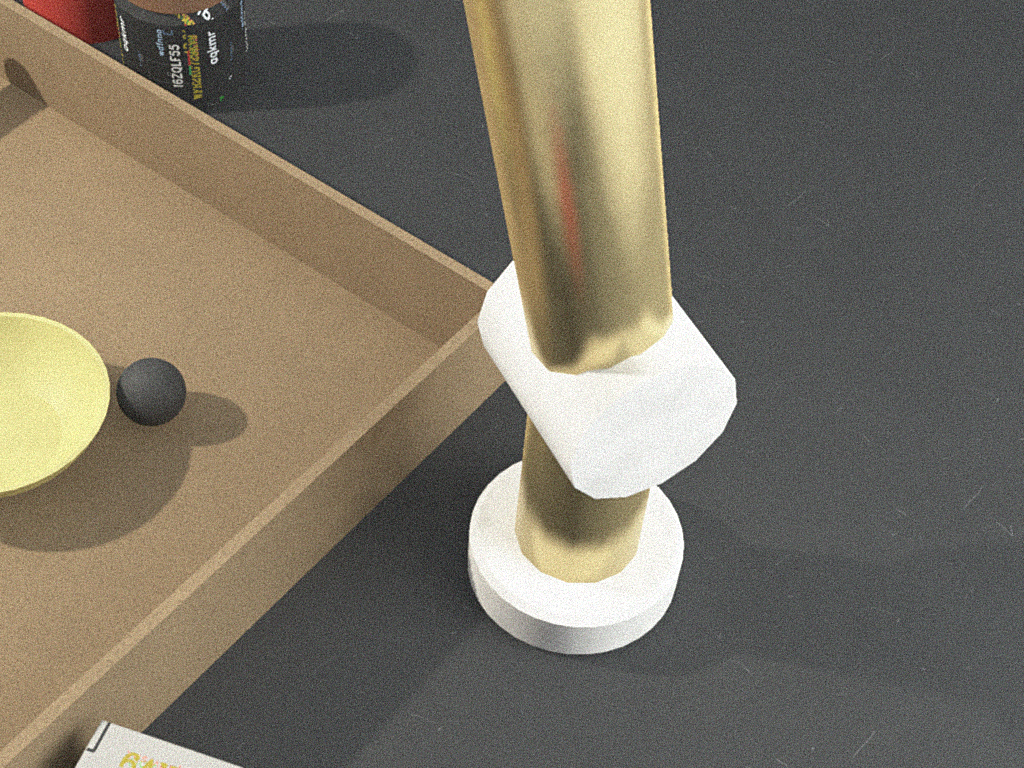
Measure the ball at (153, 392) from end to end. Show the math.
Real span ~ 3.9 cm
Edges: (116, 392), (185, 392)
Span in the image = 185 - 116 = 69 px
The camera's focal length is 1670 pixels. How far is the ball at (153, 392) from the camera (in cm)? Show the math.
Depth = focal length * real span / span in the image = 1670 * 3.9 / 69 = 94.4 cm
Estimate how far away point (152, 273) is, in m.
1.053
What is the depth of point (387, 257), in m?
1.004
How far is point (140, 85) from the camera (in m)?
1.060
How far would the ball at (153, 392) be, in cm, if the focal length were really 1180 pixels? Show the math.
Depth = focal length * real span / span in the image = 1180 * 3.9 / 69 = 66.7 cm
